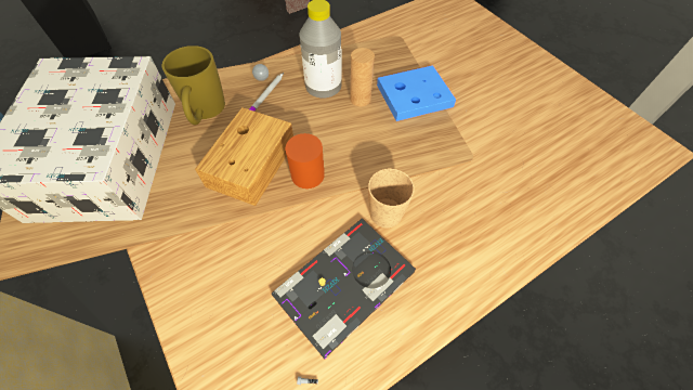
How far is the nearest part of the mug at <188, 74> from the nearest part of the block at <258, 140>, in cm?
5
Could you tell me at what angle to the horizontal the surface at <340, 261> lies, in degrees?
0
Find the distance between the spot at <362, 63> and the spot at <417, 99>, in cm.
11
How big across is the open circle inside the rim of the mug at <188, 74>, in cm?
6
